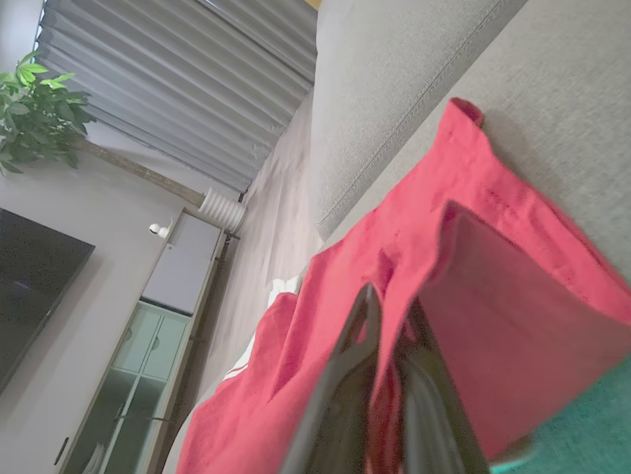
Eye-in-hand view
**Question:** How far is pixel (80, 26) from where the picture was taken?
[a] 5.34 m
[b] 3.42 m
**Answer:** [b]

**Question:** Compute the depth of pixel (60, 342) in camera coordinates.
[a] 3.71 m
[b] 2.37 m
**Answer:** [b]

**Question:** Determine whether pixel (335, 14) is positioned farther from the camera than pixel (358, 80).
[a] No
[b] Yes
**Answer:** [b]

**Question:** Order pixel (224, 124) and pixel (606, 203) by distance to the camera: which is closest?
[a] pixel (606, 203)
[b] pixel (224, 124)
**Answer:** [a]

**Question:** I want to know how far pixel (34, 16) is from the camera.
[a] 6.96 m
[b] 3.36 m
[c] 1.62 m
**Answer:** [b]

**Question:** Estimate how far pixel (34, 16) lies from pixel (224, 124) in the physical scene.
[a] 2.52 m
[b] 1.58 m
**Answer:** [b]

